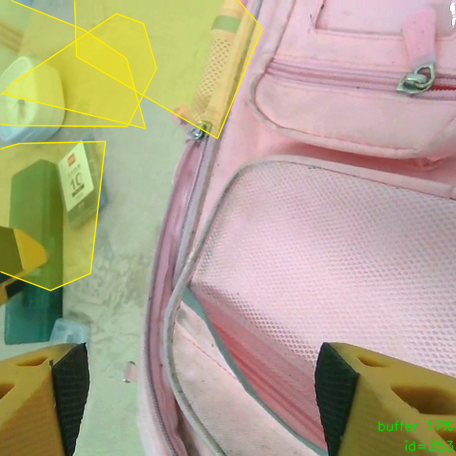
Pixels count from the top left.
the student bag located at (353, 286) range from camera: 16.1 cm
